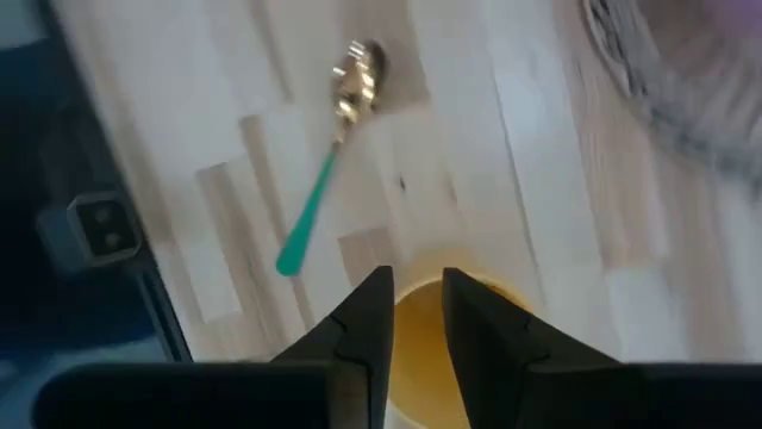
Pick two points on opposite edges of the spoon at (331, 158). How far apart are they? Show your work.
Physical size ~ 17.0 cm
Edge pixels: (296, 274), (368, 42)
Size in the image = sqrt((368 - 296)**2 + (274 - 42)**2) = 243 px
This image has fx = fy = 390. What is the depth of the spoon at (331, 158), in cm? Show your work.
Distance from the camera = focal length * physical size / size in the image = 390 * 17.0 / 243 = 27.3 cm
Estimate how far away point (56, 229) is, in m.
0.286
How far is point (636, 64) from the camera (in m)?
0.241
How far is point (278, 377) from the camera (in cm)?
3.5
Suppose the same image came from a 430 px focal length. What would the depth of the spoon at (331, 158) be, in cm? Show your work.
Distance from the camera = focal length * physical size / size in the image = 430 * 17.0 / 243 = 30.1 cm
